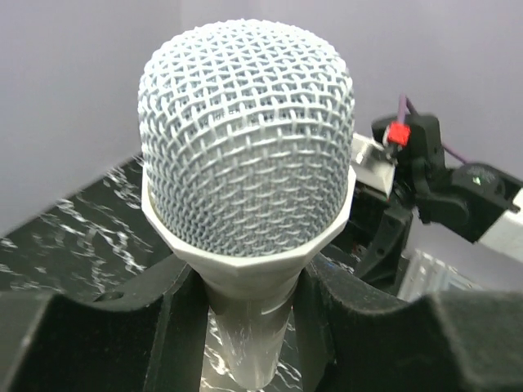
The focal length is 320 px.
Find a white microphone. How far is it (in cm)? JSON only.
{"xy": [246, 101], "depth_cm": 5.6}
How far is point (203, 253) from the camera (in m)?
0.071
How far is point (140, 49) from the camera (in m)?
0.735
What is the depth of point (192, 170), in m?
0.061
